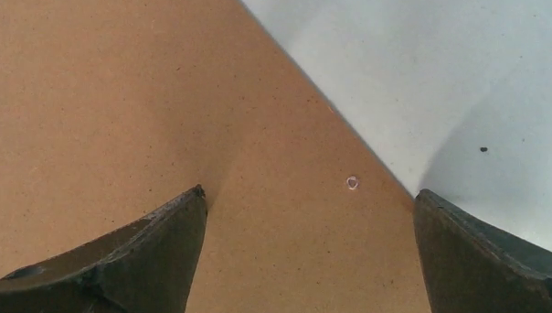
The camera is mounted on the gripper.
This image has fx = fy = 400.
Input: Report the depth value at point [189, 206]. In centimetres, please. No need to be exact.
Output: Maybe 13 cm.
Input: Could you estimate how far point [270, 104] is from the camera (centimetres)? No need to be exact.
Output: Around 16 cm.
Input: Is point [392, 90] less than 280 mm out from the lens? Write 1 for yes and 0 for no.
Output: 1
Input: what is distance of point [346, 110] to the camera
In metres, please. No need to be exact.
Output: Maybe 0.15 m.
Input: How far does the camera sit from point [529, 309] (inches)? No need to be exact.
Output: Approximately 3 in.
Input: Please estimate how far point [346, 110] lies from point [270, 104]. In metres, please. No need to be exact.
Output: The distance is about 0.03 m.
